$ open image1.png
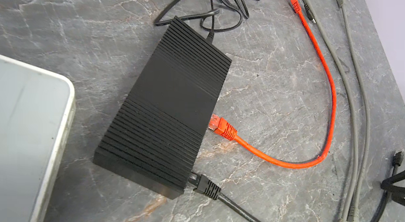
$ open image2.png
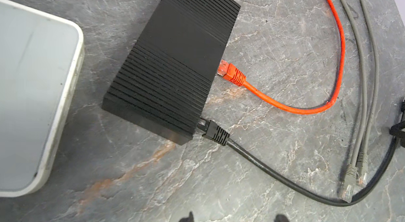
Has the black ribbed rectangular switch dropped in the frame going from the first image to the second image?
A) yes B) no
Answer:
B
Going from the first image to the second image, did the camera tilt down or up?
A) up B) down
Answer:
B
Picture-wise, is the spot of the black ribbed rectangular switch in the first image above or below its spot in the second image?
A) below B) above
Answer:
A
